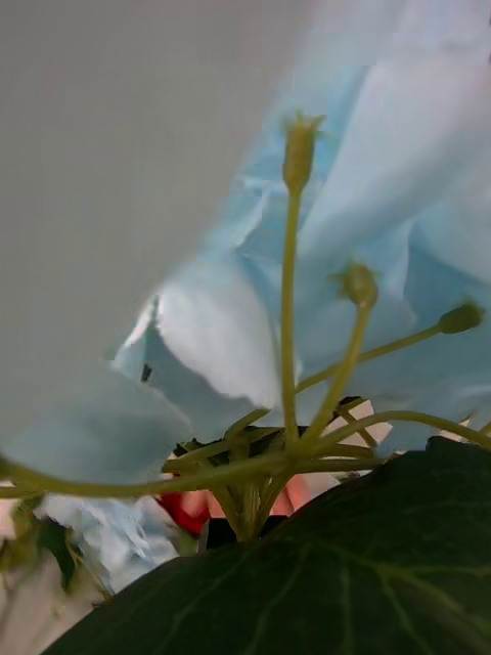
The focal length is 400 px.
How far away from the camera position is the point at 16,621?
371mm

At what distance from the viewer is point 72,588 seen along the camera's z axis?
35.7 centimetres

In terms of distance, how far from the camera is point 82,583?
1.160 feet

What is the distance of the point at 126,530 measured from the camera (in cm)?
34.3

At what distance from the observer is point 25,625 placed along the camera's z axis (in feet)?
1.207

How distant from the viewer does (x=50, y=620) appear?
0.368m

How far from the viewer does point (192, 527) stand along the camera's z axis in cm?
35.8

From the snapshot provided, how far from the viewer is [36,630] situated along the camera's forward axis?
364 millimetres

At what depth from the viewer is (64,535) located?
37.0 cm
